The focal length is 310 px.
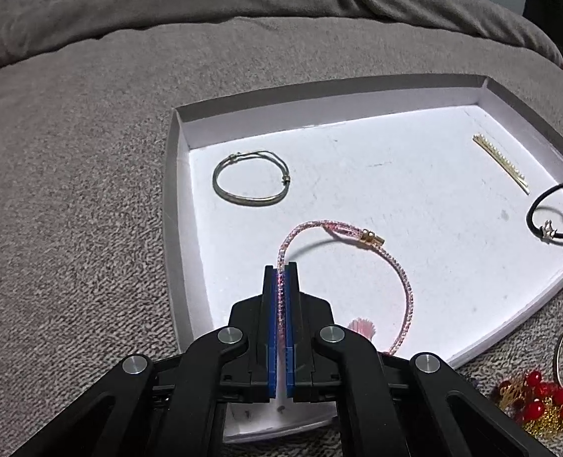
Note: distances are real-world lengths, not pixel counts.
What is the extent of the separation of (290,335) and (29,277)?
0.517ft

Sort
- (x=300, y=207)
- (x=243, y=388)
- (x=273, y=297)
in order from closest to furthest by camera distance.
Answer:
1. (x=243, y=388)
2. (x=273, y=297)
3. (x=300, y=207)

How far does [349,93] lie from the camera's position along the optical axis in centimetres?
21.2

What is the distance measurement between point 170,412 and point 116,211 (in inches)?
5.82

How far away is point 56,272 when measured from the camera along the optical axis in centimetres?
13.8

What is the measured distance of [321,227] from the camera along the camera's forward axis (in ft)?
0.542

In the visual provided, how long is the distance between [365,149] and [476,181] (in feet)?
0.281

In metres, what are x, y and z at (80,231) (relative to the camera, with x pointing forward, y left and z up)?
(0.157, 0.121, -0.004)

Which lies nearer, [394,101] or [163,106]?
[394,101]

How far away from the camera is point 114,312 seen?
0.129 m

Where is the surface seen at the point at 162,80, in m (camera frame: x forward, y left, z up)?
(0.285, 0.130, 0.157)

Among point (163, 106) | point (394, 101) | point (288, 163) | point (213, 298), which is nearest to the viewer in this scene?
point (213, 298)

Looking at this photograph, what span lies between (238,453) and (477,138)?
271mm

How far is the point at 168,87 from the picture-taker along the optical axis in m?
0.273

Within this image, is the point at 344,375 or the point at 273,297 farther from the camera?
the point at 273,297

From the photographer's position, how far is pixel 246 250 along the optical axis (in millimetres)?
156

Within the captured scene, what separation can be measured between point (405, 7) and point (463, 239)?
1.829 feet

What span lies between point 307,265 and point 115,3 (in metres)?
0.605

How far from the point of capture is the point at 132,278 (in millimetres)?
141

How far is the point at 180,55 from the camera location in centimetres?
33.3

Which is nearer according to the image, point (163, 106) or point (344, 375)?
point (344, 375)

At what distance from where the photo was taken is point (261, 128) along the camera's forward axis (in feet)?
0.692

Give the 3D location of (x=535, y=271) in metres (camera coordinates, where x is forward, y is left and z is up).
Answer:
(0.138, -0.154, -0.031)
